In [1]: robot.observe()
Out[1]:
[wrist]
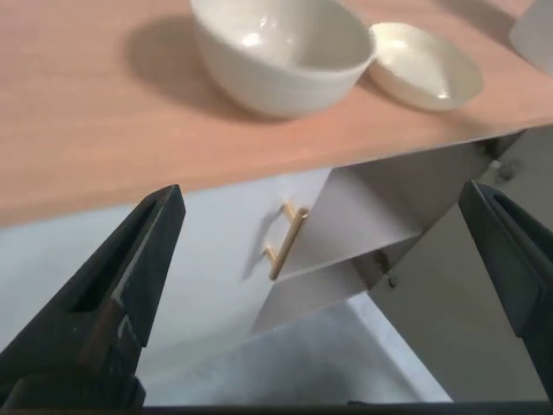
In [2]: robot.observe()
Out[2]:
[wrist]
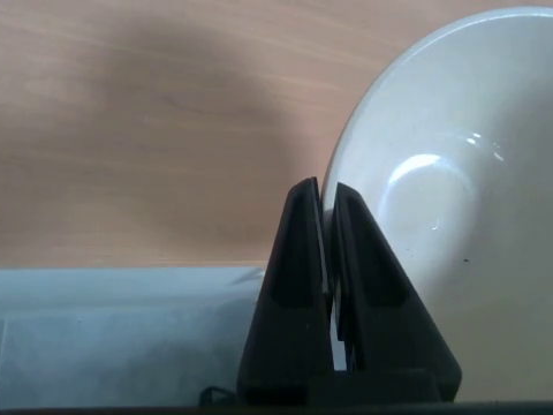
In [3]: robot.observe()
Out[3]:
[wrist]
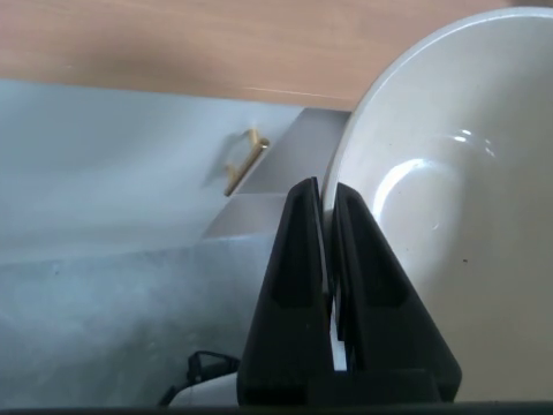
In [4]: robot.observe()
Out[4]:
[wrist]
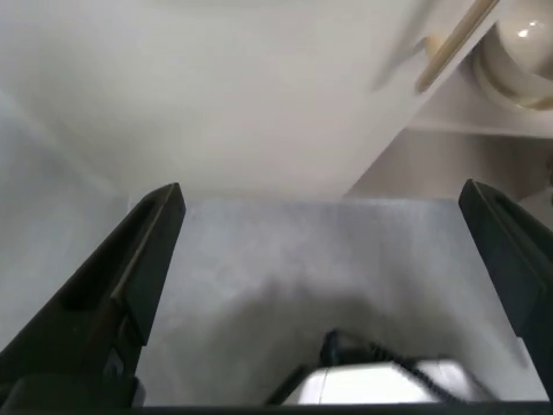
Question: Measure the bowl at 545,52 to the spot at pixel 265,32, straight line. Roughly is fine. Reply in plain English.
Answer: Looks like 43 cm.

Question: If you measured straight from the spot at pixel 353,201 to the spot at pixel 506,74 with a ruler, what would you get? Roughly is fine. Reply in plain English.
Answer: Around 44 cm, point to point.

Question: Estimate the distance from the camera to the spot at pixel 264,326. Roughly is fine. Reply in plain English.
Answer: 75 cm or so.

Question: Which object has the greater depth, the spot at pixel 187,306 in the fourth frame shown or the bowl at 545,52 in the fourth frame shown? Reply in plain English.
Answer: That's the spot at pixel 187,306 in the fourth frame shown.

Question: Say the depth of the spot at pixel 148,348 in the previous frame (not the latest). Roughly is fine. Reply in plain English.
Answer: It's 88 cm away.

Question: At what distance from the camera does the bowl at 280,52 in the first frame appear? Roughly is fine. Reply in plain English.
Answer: 36 cm or so.

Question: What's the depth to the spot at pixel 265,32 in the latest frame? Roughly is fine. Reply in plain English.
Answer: Its depth is about 26 cm.

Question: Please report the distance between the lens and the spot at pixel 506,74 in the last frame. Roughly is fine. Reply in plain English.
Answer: I'd say 44 cm.

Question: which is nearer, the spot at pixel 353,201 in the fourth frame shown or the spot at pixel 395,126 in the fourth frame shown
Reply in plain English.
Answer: The spot at pixel 395,126 in the fourth frame shown sits closer.

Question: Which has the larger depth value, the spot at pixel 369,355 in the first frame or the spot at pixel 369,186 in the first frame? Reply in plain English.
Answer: The farther one is the spot at pixel 369,355 in the first frame.

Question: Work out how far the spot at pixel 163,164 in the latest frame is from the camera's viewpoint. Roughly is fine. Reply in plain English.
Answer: Roughly 54 cm from the viewpoint.

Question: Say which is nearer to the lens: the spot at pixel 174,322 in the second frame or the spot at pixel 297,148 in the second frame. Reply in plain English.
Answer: The spot at pixel 297,148 in the second frame, I think.

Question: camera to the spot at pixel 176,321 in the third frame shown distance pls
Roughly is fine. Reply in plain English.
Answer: The camera is 92 cm from the spot at pixel 176,321 in the third frame shown.

